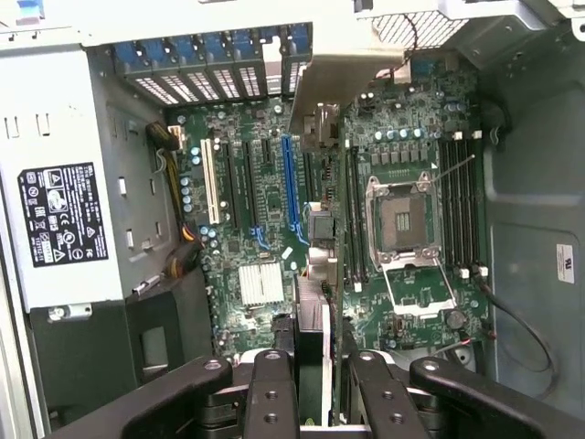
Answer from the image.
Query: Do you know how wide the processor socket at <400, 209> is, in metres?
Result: Roughly 0.077 m.
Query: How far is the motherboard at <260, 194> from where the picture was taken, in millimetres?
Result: It's roughly 380 mm from the lens.
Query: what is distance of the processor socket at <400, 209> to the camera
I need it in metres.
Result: Depth: 0.383 m.
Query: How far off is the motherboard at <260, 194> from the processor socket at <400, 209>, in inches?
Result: About 5.9 in, straight-line.
